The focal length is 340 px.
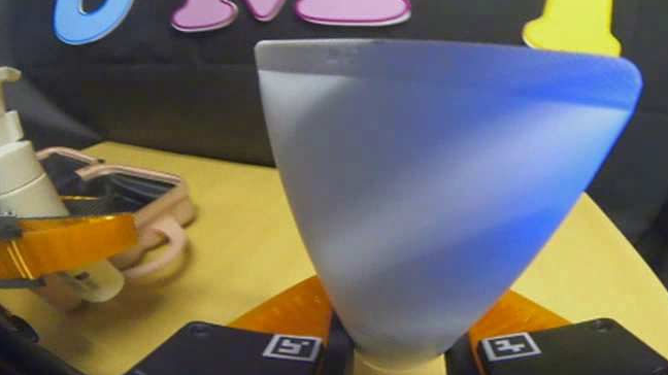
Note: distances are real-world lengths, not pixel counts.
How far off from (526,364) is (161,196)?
0.404m

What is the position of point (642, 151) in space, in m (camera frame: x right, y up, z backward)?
(0.550, 0.051, -0.392)

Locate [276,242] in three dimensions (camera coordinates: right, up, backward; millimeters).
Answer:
(-72, -77, -396)

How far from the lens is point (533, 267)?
327 mm

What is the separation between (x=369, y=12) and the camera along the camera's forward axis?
37.4 centimetres

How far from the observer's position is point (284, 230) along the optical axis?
420mm

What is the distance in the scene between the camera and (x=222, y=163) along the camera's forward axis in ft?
1.987

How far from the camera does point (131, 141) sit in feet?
2.105

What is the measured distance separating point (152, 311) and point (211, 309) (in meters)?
0.067

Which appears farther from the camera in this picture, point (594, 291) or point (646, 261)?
point (646, 261)

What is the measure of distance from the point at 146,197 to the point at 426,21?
46.8 cm

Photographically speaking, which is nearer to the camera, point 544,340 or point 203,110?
point 544,340

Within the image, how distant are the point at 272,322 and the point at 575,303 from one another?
1.077 ft

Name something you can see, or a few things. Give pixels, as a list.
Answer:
- white tube (436, 179)
- pump bottle (11, 169)

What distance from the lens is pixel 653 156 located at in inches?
15.37

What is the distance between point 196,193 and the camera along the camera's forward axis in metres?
0.500

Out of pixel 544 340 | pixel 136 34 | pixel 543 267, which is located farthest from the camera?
pixel 136 34

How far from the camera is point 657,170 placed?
40.3 centimetres
